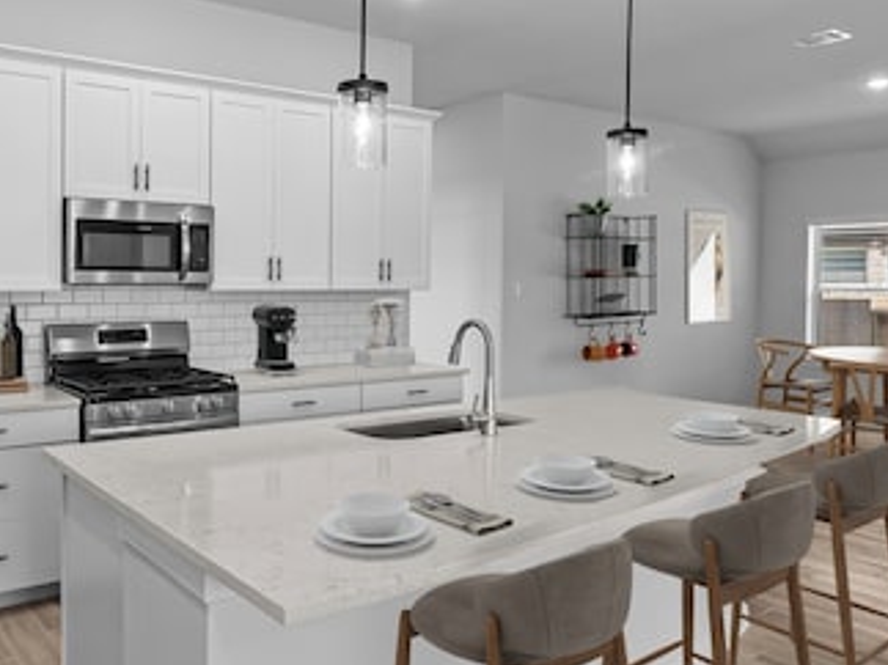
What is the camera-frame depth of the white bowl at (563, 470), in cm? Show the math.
Edges: (528, 477), (607, 477)
Real span across the line of sight ≈ 19.4 cm
Span in pixels = 607 - 528 = 79 px
Focal length ≈ 840 px
Distance from the camera = focal length × real span / span in pixels = 840 × 19.4 / 79 = 206.3 cm
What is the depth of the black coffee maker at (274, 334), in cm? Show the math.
Edges: (274, 304), (274, 372)
Real span across the line of sight ≈ 36.6 cm
Span in pixels = 372 - 304 = 68 px
Distance from the camera = focal length × real span / span in pixels = 840 × 36.6 / 68 = 452.1 cm
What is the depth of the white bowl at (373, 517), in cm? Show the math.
Edges: (338, 511), (410, 516)
Real span across the line of sight ≈ 14.2 cm
Span in pixels = √((410 - 338)² + (516 - 511)²) = 72 px
Distance from the camera = focal length × real span / span in pixels = 840 × 14.2 / 72 = 165.7 cm
